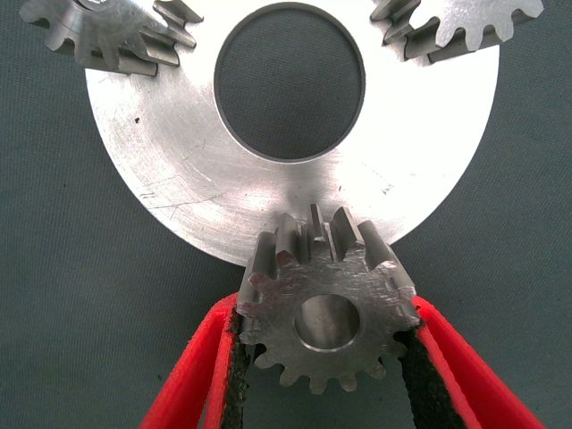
Input: What distance is pixel x=365, y=252 from the camera at? Tell me briefly.
Output: The distance from the camera to pixel x=365, y=252 is 73mm.
Input: So how far is pixel x=31, y=166 from the pale metal disc at x=179, y=152? Tell me briefly.
Output: The distance from pixel x=31, y=166 to the pale metal disc at x=179, y=152 is 62mm.
Input: Depth estimate for the pale metal disc at x=179, y=152, please. Tell me briefly.
Output: From where the picture was taken, the pale metal disc at x=179, y=152 is about 124mm away.
Input: Please report the distance between the lens and pixel x=35, y=91. Tell me briefly.
Output: The range from the camera to pixel x=35, y=91 is 125mm.
